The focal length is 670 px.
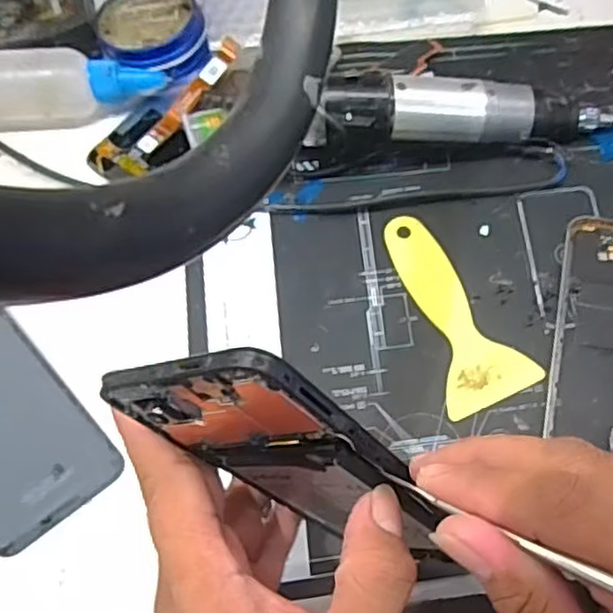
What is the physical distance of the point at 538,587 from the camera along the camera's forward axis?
0.549ft

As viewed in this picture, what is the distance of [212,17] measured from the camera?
0.469 meters

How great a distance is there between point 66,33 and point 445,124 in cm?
23.1

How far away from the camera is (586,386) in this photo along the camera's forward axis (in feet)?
1.113

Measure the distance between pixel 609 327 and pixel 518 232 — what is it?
0.077m

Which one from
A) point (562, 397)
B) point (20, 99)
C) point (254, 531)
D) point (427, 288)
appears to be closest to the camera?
point (254, 531)

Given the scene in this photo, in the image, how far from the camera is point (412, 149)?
42.5cm

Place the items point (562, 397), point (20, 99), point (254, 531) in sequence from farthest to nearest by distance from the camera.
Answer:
point (20, 99)
point (562, 397)
point (254, 531)

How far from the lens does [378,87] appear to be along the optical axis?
0.390 meters

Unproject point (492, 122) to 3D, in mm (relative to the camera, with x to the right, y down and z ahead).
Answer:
(107, -101, 393)

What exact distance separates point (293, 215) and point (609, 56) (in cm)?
22.6

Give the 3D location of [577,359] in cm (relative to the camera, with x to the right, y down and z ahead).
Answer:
(14.7, 2.7, 34.7)

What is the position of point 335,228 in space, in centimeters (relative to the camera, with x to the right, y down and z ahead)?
(2.0, -4.2, 40.8)

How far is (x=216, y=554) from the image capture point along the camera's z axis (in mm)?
215

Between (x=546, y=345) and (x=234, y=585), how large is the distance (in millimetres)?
220

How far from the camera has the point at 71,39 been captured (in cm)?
47.0

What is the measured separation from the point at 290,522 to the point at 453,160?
24.4 cm

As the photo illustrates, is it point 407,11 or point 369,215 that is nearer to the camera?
point 369,215

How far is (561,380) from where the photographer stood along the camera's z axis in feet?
1.121

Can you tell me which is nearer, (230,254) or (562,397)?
(562,397)

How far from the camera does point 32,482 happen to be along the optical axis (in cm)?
36.3

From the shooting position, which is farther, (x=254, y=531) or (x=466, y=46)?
(x=466, y=46)

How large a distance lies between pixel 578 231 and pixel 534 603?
26.0 centimetres
